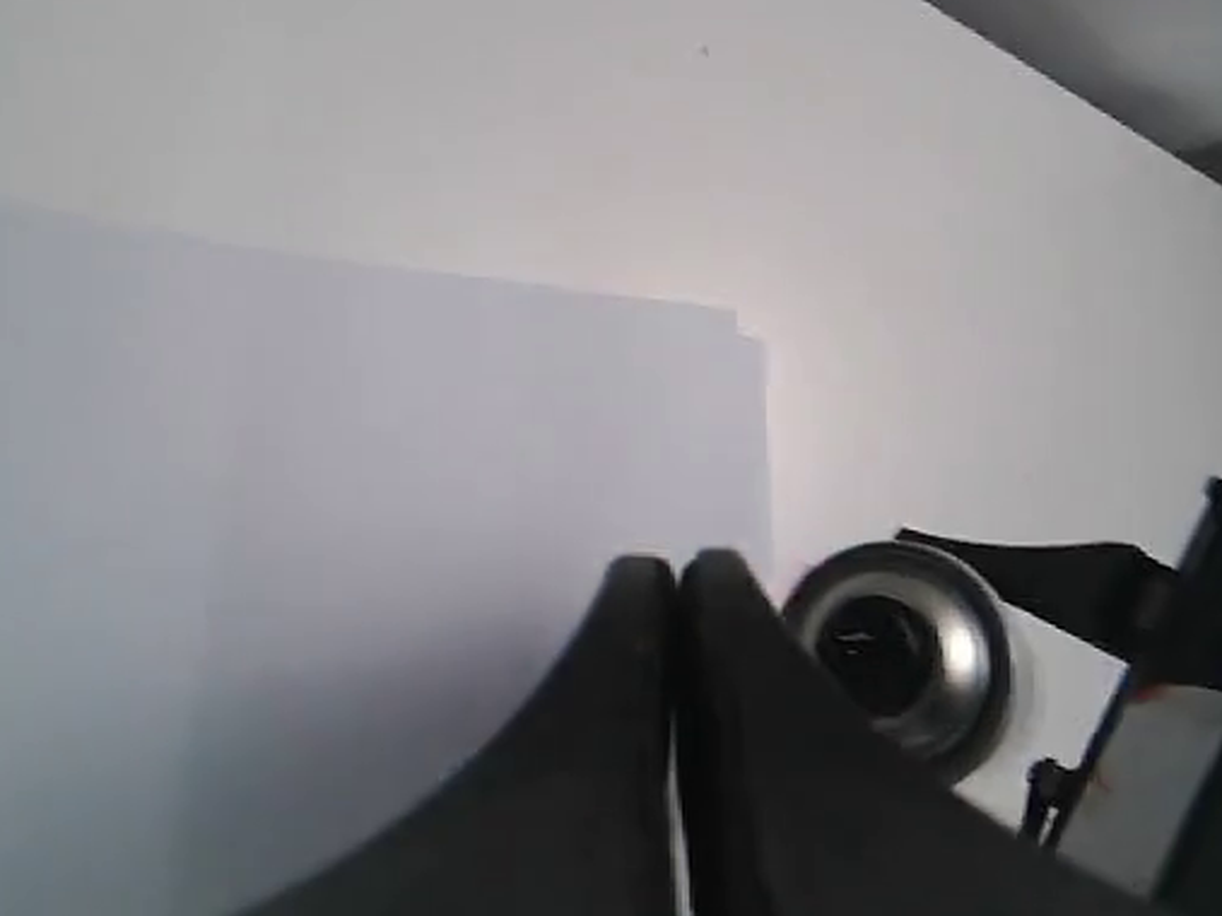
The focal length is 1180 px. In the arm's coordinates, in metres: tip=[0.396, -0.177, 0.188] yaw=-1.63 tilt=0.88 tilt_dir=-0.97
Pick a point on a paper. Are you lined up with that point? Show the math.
Paper: at (261, 521)
Where the gripper would land if lowered straight down: (22, 598)
Offset right in the image ≈ 0.057 m
Offset up in the image ≈ 0.018 m
Image right, in the arm's axes = (cos(yaw), sin(yaw)) = (cos(-1.63), sin(-1.63)) = (-0.059, -0.998)
Image up, in the arm's axes = (-sin(yaw), cos(yaw)) = (0.998, -0.059)
Move = offset right × image right + offset up × image up = 0.057 × (-0.059, -0.998) + 0.018 × (0.998, -0.059) = (0.015, -0.058) m
New position = tip + move = (0.396, -0.177) + (0.015, -0.058) = (0.411, -0.235) m
Distance to move = √(0.015² + (-0.058)²) = 0.060 m
Lined up (within 0.02 m)? 0.060 ≥ 0.02, so no
